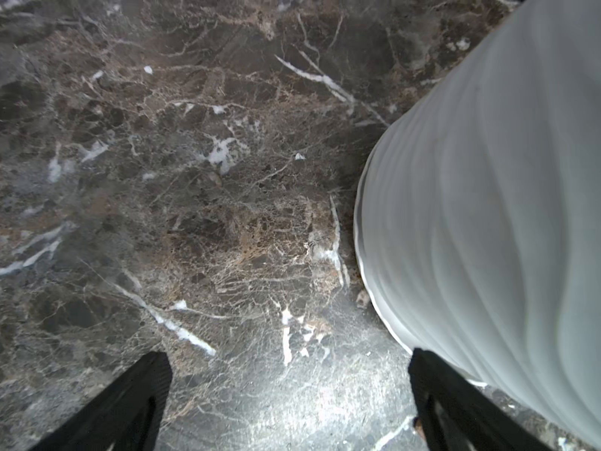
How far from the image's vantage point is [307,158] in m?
0.21

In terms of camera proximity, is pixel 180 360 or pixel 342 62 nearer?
pixel 180 360

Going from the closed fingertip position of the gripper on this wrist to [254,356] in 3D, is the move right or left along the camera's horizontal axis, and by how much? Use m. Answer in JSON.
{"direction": "left", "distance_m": 0.031}

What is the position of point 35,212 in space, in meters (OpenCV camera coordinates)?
(-0.185, -0.009, 0.168)

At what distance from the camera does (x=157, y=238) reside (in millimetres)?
183

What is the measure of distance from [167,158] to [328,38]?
175 mm

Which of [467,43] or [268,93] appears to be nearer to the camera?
[268,93]

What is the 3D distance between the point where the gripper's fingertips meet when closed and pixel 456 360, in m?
0.11

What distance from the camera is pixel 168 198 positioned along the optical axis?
7.37 inches

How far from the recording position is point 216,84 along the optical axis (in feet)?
0.67

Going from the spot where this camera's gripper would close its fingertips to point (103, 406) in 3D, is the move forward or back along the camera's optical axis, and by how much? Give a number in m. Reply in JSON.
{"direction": "back", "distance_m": 0.030}

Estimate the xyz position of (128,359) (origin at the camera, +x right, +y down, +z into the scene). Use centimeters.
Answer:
(-12.0, 8.7, 17.2)

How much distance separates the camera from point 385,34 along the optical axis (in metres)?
0.24

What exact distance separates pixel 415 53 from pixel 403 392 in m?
0.29

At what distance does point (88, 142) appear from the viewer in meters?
0.18

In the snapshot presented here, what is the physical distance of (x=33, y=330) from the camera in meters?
0.16

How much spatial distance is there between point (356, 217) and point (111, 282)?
0.19 meters

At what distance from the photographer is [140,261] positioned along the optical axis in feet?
0.59

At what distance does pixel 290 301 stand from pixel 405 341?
0.09 m

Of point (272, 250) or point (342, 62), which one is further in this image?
point (342, 62)

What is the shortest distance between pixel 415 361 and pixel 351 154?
16.5 cm

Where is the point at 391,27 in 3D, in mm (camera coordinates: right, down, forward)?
(88, -180, 245)

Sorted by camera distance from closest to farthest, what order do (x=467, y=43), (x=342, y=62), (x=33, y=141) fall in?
1. (x=33, y=141)
2. (x=342, y=62)
3. (x=467, y=43)

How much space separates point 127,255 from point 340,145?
18.6cm

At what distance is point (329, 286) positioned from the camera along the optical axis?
0.21m

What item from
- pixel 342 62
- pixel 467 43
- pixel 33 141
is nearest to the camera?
pixel 33 141

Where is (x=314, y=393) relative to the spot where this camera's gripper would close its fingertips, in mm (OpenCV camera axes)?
(14, 72, 100)
